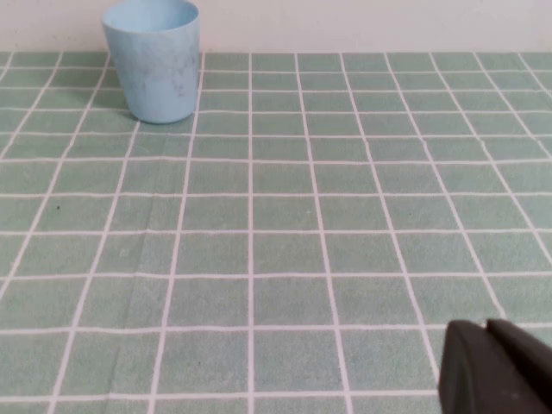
### Depth-wise, the green checked tablecloth at (285,241) or pixel (290,337): which comes first?
Between the green checked tablecloth at (285,241) and pixel (290,337), the one that comes first in depth is pixel (290,337).

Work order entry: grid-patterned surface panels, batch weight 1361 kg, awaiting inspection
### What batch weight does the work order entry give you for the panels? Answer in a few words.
1361 kg

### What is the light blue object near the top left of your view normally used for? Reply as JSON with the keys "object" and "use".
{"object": "light blue cup", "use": "holding drinks"}

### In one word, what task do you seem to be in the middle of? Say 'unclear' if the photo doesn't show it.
Unclear

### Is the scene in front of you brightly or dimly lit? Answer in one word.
Brightly

